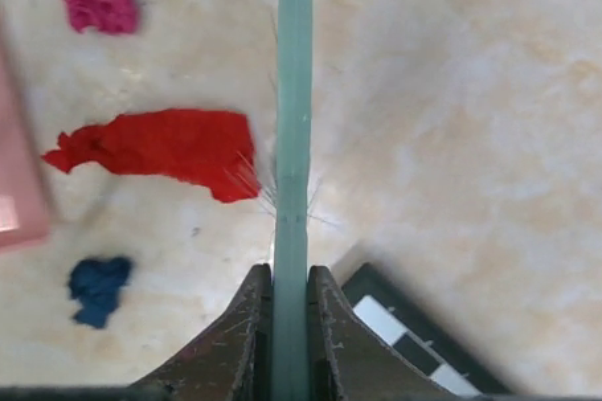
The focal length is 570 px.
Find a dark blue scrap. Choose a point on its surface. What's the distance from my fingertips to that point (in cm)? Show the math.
Where the fingertips would meet: at (294, 279), depth ≈ 14.9 cm
Dark blue scrap: at (101, 275), depth ≈ 34.1 cm
Forward = object depth − fingertip depth = 34.1 − 14.9 = 19.2 cm
Right of the fingertips ≈ -12.1 cm
Down from the fingertips ≈ 2.5 cm
Total distance = √(forward² + right² + down²) = √(19.2² + (-12.1)² + 2.5²) = 22.8 cm
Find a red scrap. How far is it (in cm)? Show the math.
Location: (191, 146)
Edges: (57, 144), (253, 158)
Span in pixels = √((253 − 57)² + (158 − 144)²) = 196 px
Physical span ≈ 10.8 cm
Distance from the camera = focal length × physical span / span in pixels = 570 × 10.8 / 196 = 31.4 cm
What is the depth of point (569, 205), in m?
0.376
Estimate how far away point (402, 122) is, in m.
0.350
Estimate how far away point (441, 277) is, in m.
0.376
